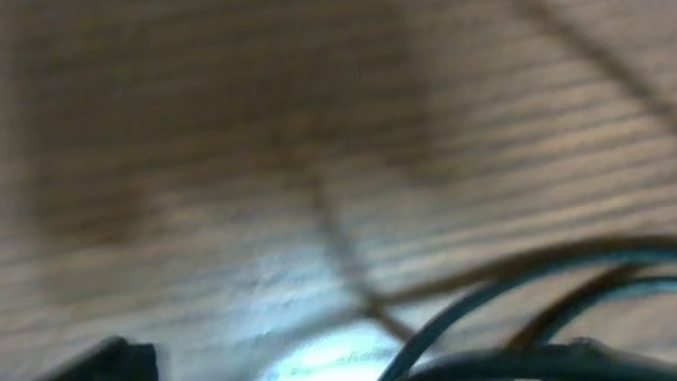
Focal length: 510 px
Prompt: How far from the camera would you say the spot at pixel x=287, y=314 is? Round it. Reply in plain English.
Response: Close to 0.13 m.

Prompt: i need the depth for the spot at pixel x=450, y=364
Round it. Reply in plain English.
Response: Roughly 0.14 m.

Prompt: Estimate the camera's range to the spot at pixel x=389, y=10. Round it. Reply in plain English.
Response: Maybe 0.13 m.

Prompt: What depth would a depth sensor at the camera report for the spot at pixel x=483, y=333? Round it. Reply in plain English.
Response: Close to 0.14 m.

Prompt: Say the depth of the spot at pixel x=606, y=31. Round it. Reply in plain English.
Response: Looks like 0.14 m.

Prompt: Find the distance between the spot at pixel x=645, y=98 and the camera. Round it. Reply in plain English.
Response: Approximately 0.14 m.

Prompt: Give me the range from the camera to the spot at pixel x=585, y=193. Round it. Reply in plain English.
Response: It's roughly 0.14 m from the lens.

